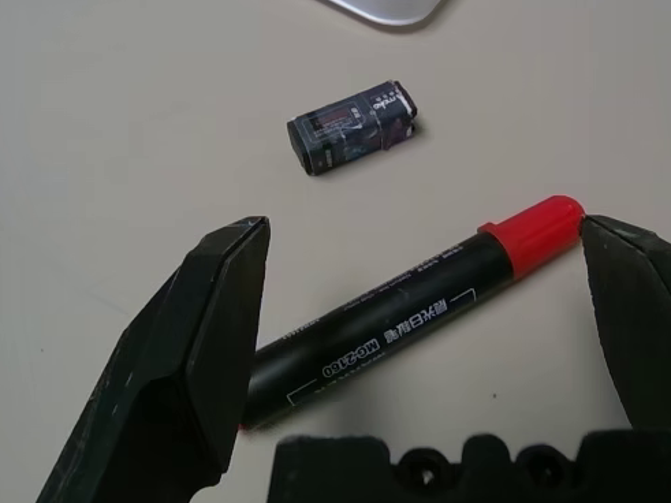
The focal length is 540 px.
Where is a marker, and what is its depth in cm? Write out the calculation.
Location: (422, 300)
Endpoints: (392, 281), (423, 336)
Apparent size = √((423 - 392)² + (336 - 281)²) = 63 px
Physical size ≈ 1.9 cm
Distance from the camera = focal length × physical size / apparent size = 540 × 1.9 / 63 = 16.3 cm
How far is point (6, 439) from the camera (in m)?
0.146
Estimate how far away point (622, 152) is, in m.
0.193
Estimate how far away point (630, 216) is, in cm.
18.4
